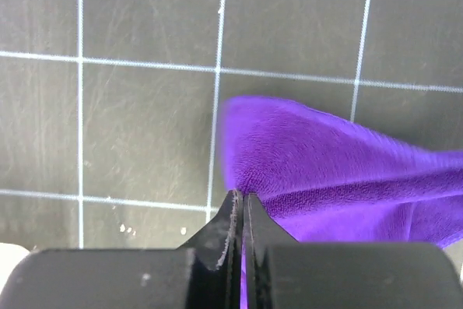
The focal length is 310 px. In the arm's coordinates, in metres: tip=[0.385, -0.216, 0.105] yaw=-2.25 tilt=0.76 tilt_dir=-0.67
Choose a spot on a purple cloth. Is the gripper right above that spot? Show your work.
Purple cloth: at (438, 201)
Where the gripper would land: (245, 173)
Offset right in the picture: about 0.151 m
Offset up in the picture: about -0.022 m
Picture right, in the arm's axes = (cos(yaw), sin(yaw)) = (cos(-2.25), sin(-2.25)) = (-0.628, -0.778)
Picture up, in the arm's axes = (-sin(yaw), cos(yaw)) = (0.778, -0.628)
Move = offset right * picture right + offset up * picture up = 0.151 * (-0.628, -0.778) + (-0.022) * (0.778, -0.628) = (-0.112, -0.104) m
New position = tip + move = (0.385, -0.216) + (-0.112, -0.104) = (0.273, -0.320) m
Length of the move = sqrt((-0.112)^2 + (-0.104)^2) = 0.153 m
Lined up (within 0.02 m)? 0.153 >= 0.02, so no
